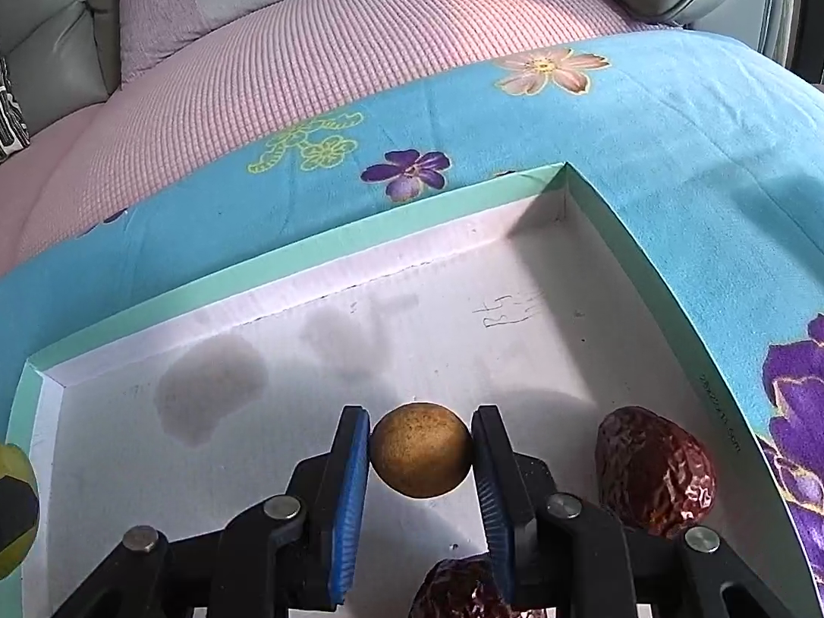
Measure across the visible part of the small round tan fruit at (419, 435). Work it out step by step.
Physical size ≈ 2.6 cm
Endpoints: (418, 401), (423, 499)
Size in the image = √((423 − 418)² + (499 − 401)²) = 98 px
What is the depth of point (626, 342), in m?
0.157
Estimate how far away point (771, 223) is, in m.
0.168
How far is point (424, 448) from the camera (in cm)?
11.0
